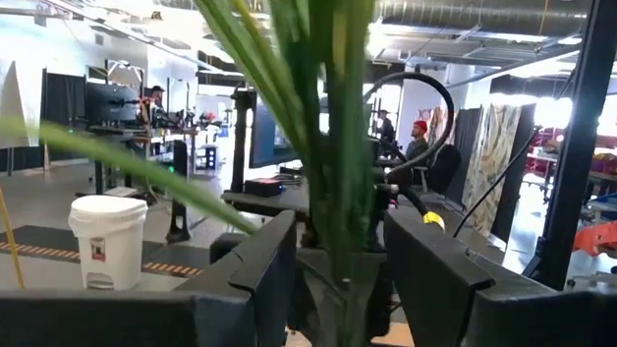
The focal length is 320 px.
- does the camera sit more than 6 ft from point (x=437, y=48)
= yes
- Tell me the distance from the camera to point (x=122, y=130). Measure in feet. Leave out the unit.
= 12.4
- For this image, is point (x=490, y=85) less than 11 ft away from the camera?
= no
